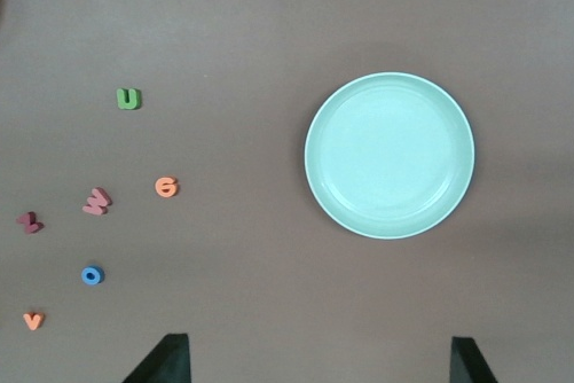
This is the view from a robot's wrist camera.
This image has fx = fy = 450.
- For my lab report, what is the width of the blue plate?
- 20 cm wide.
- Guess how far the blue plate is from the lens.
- I'd estimate 54 cm.
